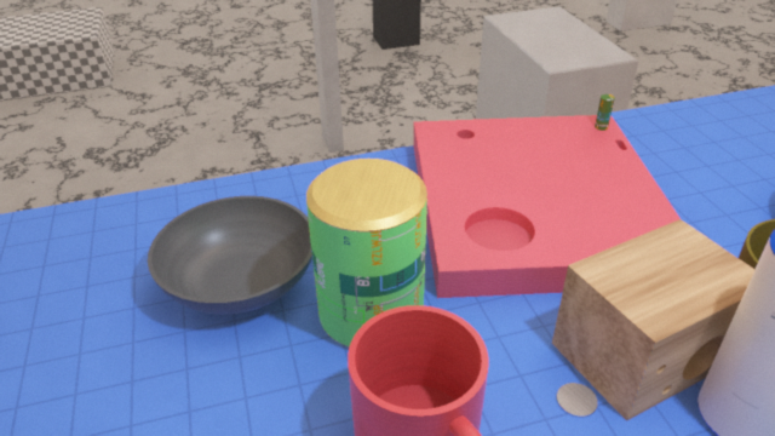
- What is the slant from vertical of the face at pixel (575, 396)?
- About 90 degrees
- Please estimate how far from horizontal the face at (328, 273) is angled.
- About 90 degrees
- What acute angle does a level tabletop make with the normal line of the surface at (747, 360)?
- About 0 degrees
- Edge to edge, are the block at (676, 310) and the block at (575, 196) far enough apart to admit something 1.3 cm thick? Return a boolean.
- False
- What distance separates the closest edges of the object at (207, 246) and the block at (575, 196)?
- About 8.7 cm
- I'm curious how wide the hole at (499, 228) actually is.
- About 5.3 cm
